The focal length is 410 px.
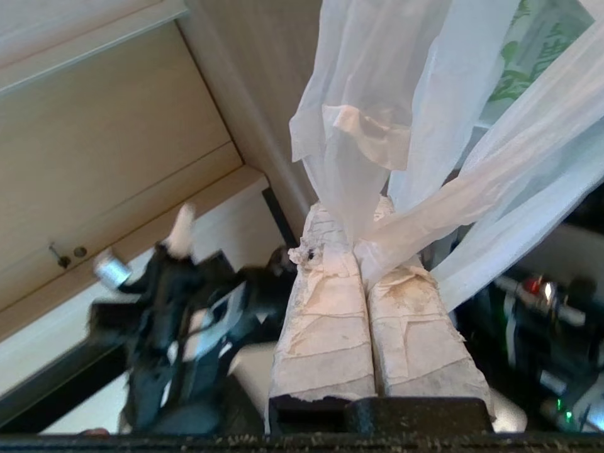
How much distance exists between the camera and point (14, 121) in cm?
181.6

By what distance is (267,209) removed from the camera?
7.779 ft

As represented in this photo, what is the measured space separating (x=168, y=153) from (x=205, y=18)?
0.78m

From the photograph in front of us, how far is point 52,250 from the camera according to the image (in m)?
2.04

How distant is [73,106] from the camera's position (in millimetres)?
1912

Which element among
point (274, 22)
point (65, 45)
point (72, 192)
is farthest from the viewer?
point (72, 192)

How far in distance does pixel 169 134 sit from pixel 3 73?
28.30 inches

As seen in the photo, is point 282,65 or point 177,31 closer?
point 282,65

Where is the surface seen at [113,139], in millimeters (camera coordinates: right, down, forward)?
(-926, -428, 2038)

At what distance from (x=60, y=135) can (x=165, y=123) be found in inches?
18.76

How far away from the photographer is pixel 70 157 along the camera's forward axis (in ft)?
6.45

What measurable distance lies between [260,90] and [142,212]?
1.04 metres

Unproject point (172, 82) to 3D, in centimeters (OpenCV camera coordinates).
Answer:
(-65.6, -73.2, 209.5)

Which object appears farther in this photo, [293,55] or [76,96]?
[76,96]

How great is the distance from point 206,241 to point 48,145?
33.52 inches

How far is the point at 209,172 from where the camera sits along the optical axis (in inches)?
91.98

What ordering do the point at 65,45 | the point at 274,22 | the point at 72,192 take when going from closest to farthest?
the point at 274,22 < the point at 65,45 < the point at 72,192

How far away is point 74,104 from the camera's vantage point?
1910mm

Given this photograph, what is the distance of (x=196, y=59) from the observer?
2071 mm

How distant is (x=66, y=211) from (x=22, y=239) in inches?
8.80

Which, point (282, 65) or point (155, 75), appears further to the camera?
point (155, 75)

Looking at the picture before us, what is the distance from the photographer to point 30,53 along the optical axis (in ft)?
5.42

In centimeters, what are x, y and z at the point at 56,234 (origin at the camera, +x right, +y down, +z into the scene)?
(-119.6, 3.9, 202.5)
